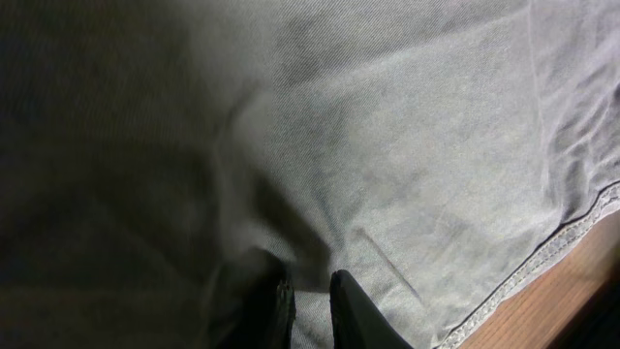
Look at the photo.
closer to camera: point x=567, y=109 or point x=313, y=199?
point x=313, y=199
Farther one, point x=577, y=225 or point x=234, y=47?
point x=577, y=225
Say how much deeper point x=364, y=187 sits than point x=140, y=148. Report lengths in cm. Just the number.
3.2
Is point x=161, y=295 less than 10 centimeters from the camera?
Yes
